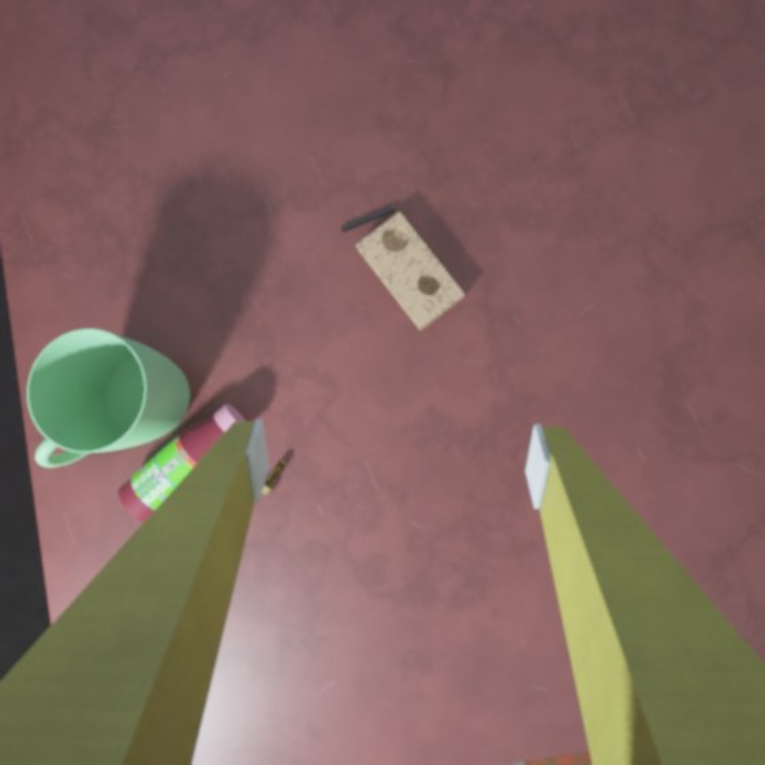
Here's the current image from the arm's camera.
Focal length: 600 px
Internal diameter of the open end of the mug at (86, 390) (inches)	4
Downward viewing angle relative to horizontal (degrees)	84
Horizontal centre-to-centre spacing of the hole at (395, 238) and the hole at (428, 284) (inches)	2
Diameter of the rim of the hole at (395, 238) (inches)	1
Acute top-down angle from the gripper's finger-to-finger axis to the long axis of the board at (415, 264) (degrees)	52
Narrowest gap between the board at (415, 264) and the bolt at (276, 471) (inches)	7
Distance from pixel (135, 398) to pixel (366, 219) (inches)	10
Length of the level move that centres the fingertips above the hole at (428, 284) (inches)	5
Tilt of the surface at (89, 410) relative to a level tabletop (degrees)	83
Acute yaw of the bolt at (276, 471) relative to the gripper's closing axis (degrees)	57
